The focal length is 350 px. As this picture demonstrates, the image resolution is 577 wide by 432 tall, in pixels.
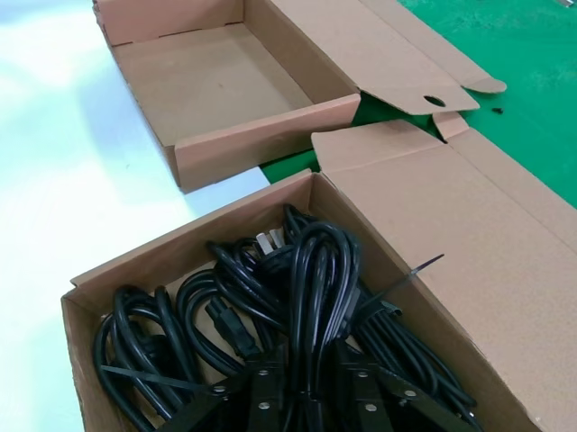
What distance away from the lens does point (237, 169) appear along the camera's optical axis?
325 millimetres

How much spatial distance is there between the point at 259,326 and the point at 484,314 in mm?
145

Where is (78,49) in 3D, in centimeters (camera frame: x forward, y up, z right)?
(41.7, 20.2, -25.3)

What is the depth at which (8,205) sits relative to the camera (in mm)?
299

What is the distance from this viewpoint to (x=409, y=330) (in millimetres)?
238

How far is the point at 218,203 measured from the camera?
313 millimetres

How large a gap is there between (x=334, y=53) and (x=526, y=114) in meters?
0.236

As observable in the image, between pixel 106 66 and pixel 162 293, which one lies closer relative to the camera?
pixel 162 293

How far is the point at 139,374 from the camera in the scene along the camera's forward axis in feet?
0.624

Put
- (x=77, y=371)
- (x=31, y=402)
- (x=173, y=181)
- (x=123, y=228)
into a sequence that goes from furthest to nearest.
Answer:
(x=173, y=181) > (x=123, y=228) > (x=31, y=402) > (x=77, y=371)

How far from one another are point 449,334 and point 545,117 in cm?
33.4

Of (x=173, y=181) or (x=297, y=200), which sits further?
(x=173, y=181)

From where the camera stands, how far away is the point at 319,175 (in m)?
0.267

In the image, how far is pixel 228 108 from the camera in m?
0.377

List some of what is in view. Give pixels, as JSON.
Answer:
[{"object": "cord", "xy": [315, 279]}]

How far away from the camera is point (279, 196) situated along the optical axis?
0.863 ft

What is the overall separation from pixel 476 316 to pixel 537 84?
1.218 feet

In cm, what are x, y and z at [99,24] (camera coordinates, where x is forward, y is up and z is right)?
(37.3, 20.8, -20.4)
